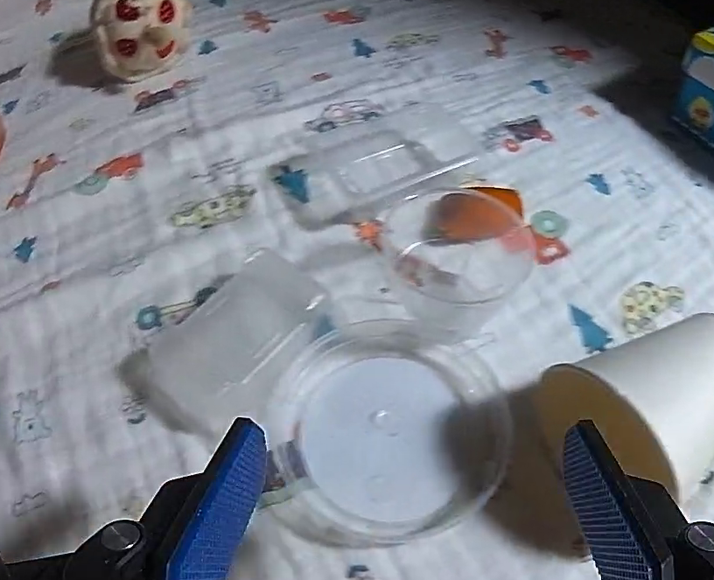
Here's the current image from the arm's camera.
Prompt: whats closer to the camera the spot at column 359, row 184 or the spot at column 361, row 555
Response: the spot at column 361, row 555

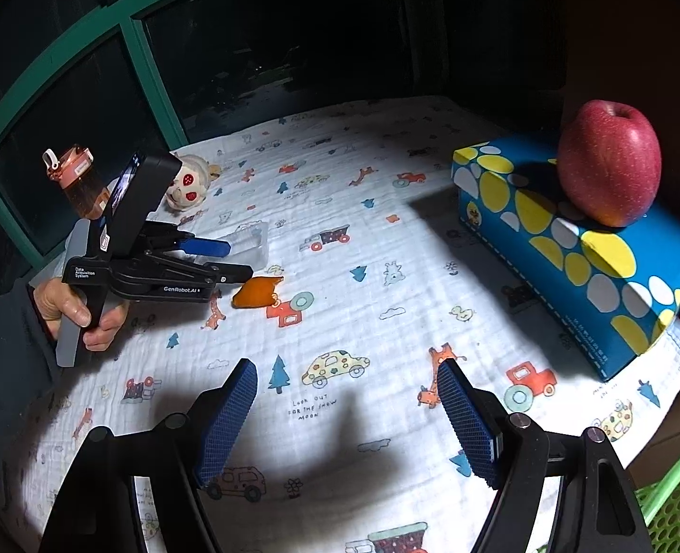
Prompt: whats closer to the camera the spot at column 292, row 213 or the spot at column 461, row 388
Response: the spot at column 461, row 388

